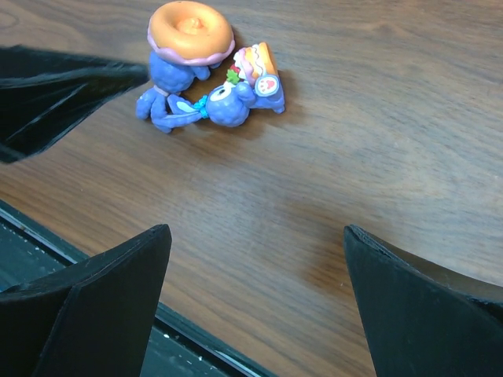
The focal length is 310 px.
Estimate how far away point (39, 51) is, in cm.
12.5
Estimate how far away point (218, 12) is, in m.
0.22
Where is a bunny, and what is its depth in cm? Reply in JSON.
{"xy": [228, 104], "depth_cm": 20.5}
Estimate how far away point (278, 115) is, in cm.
22.7
